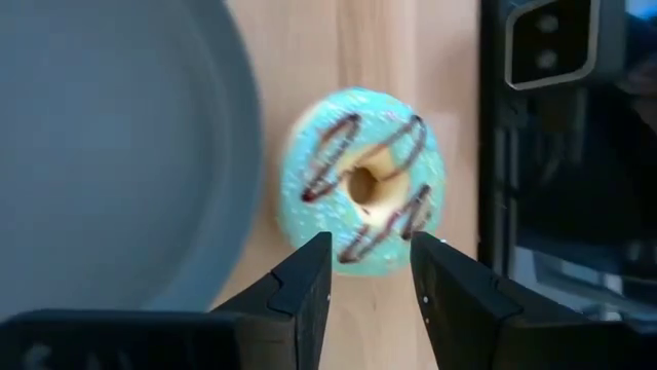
Query: After a horizontal mirror of the image, is the green-iced donut at (361, 183) found to the left or right of the black frame rail at (554, 154)?
Result: right
Query: A tray lid slides in from the camera's right side. Which is hidden first: the black frame rail at (554, 154) or the green-iced donut at (361, 183)?
Result: the black frame rail
